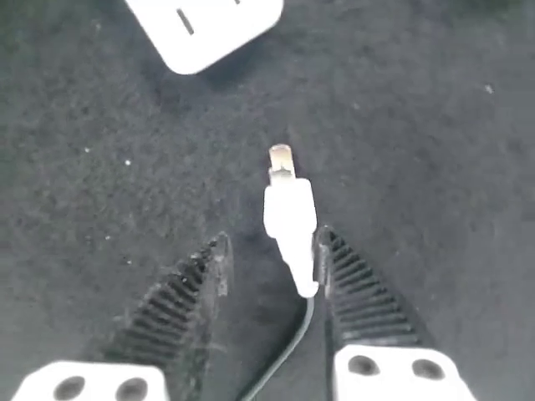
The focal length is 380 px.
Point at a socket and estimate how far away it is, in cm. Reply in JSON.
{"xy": [205, 25], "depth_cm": 8.3}
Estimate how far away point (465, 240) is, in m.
0.141
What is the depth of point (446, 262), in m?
0.144
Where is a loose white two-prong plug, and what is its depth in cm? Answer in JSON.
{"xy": [288, 219], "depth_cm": 11.3}
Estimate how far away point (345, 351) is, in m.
0.076
